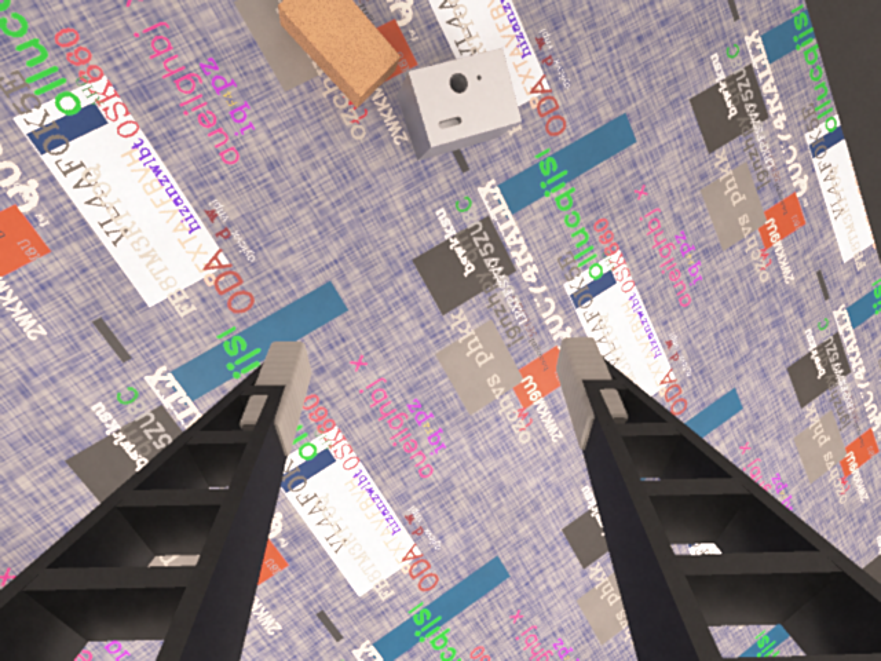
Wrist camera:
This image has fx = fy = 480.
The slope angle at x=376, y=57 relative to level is 0 degrees.
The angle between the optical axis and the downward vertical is 16 degrees.
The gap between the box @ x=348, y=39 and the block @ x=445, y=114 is 1.5 cm.
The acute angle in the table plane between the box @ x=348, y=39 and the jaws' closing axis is 46 degrees.
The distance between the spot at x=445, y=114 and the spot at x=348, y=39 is 9.7 cm.
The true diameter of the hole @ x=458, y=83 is 1.6 cm.
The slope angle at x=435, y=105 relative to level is 0 degrees.
